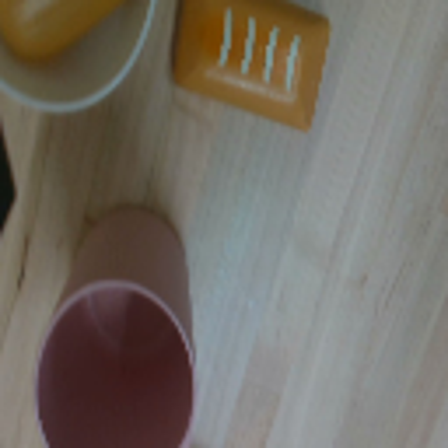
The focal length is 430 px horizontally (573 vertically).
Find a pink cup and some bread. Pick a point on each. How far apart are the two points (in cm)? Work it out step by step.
Pink cup: at (120, 341), depth ~ 30.6 cm
Bread: at (253, 57), depth ~ 25.8 cm
Gap across the image ~ 16.4 cm
Depth gap = 30.6 - 25.8 = 4.8 cm
Distance = sqrt(gap across the image**2 + depth gap**2) = sqrt(16.4**2 + 4.8**2) = 17.1 cm
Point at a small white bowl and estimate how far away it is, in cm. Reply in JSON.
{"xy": [92, 71], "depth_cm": 23.5}
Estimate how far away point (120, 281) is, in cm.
21.6
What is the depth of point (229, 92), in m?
0.263
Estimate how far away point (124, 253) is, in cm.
24.0
